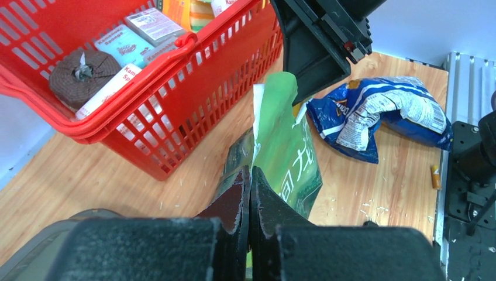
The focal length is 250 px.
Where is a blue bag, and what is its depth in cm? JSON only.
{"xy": [393, 99], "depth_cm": 38.8}
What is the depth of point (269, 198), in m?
0.096
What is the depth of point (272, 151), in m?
0.175
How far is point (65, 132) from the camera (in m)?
0.218
